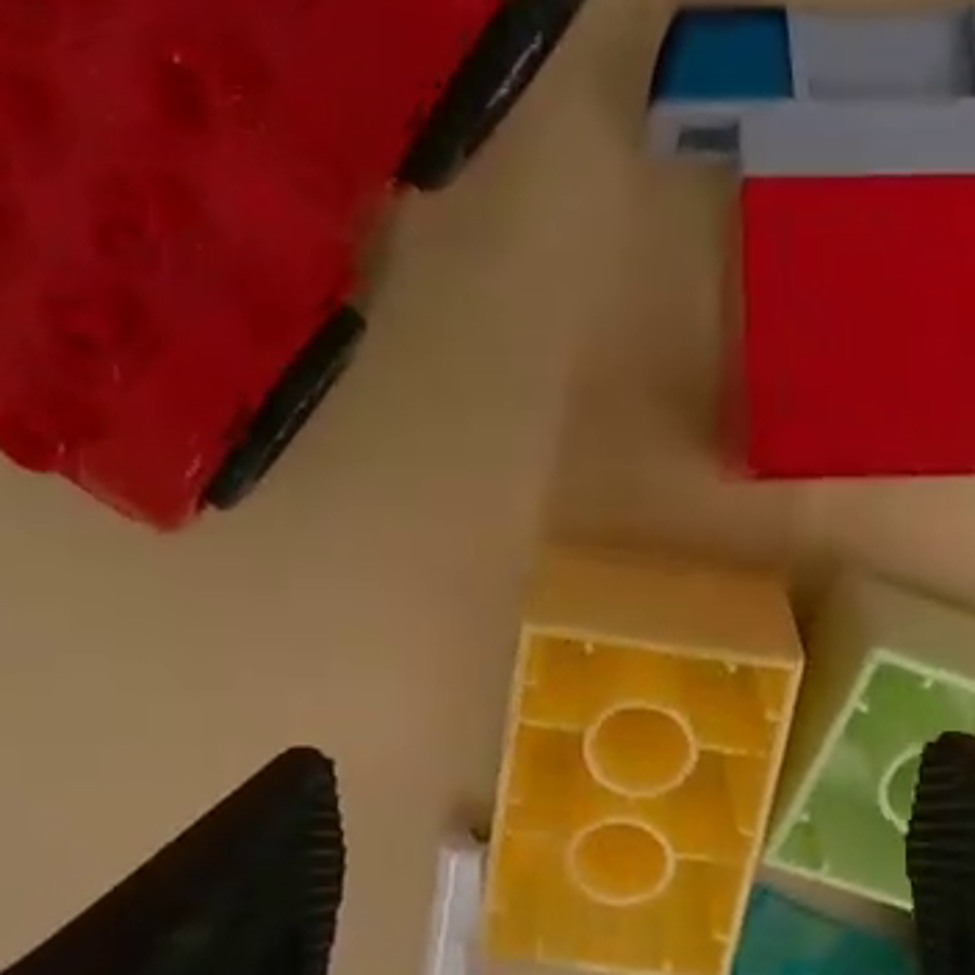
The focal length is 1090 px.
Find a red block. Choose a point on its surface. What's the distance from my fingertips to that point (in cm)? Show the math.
Where the fingertips would meet: pixel (630, 801), depth ≈ 9.5 cm
Red block: pixel (907, 300), depth ≈ 10.9 cm
Ahead = object depth − fingertip depth = 10.9 − 9.5 = 1.4 cm
Right of the fingertips ≈ 2.8 cm
Down from the fingertips ≈ -4.5 cm
Straight-line distance = √(ahead² + right² + down²) = √(1.4² + 2.8² + (-4.5)²) = 5.5 cm
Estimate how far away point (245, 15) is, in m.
0.09
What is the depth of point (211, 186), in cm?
10.3
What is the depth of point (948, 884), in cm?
8.5
